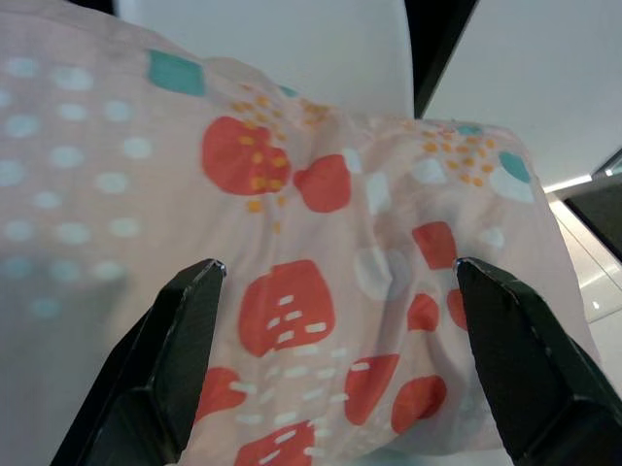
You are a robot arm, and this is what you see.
Next, the distance between the surface at column 303, row 149 and the surface at column 234, row 186. Tell me briefly.
Answer:
Somewhere around 9.2 cm.
How far is the surface at column 363, row 204 away from the surface at column 169, row 391? Answer in a sentence.
Answer:
My estimate is 31.4 cm.
the depth at the surface at column 363, row 204? Tell me briefly.
Answer:
Roughly 37.4 cm.
Where along the depth axis is the surface at column 507, row 394, counting from the camera? Tell me briefly.
Answer:
Estimated at 8.3 cm.
Depth reading at the surface at column 522, row 319? Tell me briefly.
Answer:
Roughly 7.9 cm.
